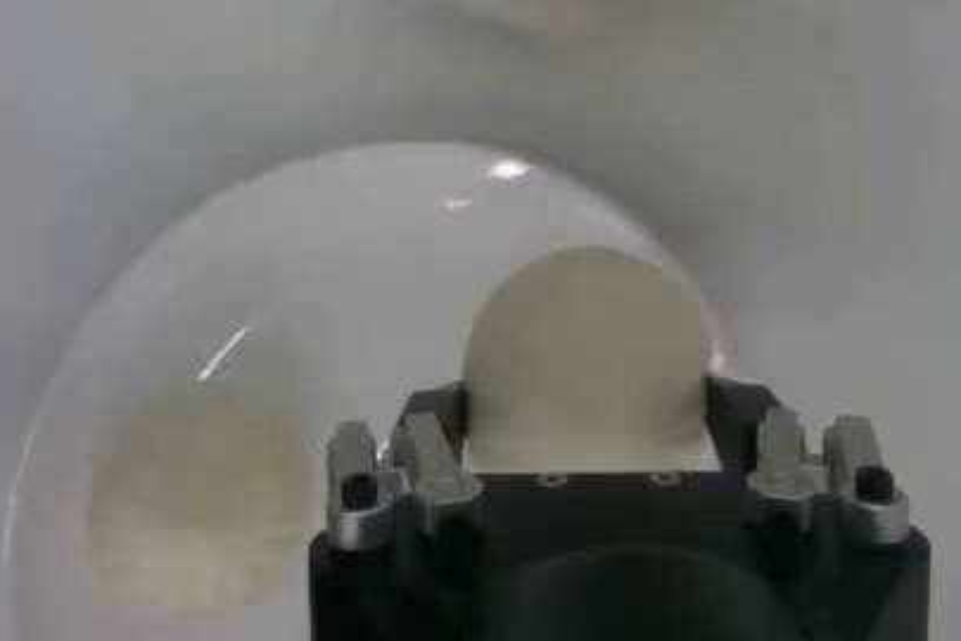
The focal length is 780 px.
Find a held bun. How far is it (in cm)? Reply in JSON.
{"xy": [584, 357], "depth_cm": 21.7}
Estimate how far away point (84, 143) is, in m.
0.32
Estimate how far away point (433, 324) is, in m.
0.35
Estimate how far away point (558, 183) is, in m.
0.36
